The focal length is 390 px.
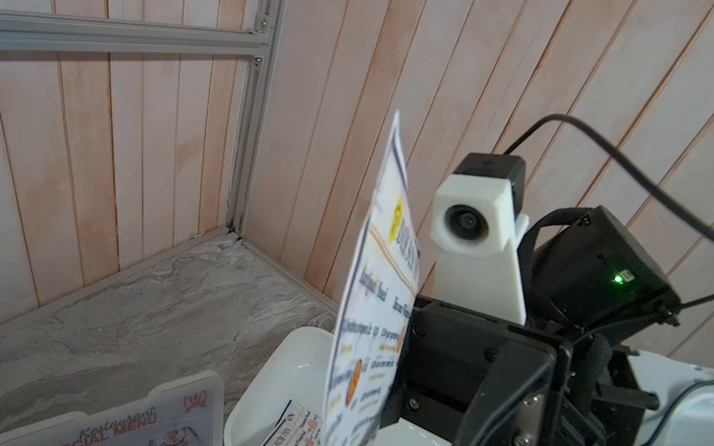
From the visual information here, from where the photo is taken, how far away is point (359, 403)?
0.378ft

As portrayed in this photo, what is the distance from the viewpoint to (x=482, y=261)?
0.197 metres

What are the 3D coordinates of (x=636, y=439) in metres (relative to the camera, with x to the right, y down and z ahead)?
(0.180, 0.132, 0.262)

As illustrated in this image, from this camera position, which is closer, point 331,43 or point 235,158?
point 331,43

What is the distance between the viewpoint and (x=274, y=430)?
50.9 centimetres

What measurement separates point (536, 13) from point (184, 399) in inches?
23.66

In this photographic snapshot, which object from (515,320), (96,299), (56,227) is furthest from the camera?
(96,299)

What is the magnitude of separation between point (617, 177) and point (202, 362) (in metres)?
0.639

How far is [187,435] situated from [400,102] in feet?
1.757

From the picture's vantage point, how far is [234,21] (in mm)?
658

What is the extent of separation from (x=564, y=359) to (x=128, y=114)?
0.618 m

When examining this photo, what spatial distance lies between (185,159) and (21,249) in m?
0.282

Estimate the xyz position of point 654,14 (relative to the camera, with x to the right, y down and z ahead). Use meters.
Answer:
(0.350, -0.230, 0.512)

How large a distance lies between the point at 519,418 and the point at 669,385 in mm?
180

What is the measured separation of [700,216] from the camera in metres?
0.547

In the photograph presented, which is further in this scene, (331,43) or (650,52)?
(331,43)

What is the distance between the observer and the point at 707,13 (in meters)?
0.495

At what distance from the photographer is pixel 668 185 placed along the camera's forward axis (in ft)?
1.810

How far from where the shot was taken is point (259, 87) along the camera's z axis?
0.738 metres

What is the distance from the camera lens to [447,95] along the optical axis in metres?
0.628

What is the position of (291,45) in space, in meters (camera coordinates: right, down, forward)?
(-0.121, -0.294, 0.706)

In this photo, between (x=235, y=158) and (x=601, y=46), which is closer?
(x=601, y=46)

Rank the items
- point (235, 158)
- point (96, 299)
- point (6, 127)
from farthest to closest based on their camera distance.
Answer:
point (235, 158)
point (96, 299)
point (6, 127)
